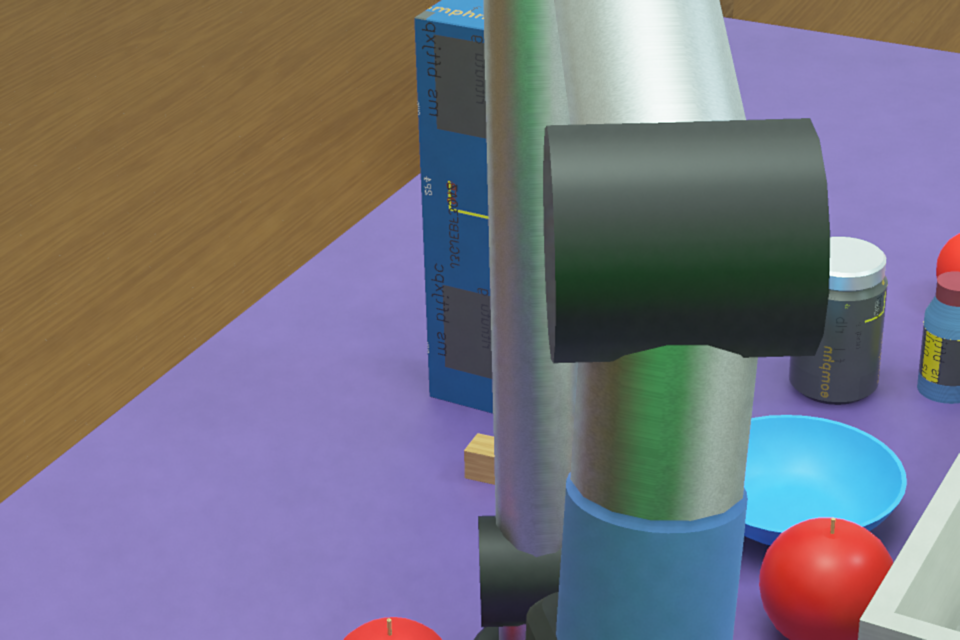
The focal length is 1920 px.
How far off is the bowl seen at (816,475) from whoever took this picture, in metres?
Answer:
1.32
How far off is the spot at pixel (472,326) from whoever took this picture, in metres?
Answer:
1.38
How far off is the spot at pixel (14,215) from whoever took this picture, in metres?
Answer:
3.14
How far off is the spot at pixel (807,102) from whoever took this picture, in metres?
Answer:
1.91
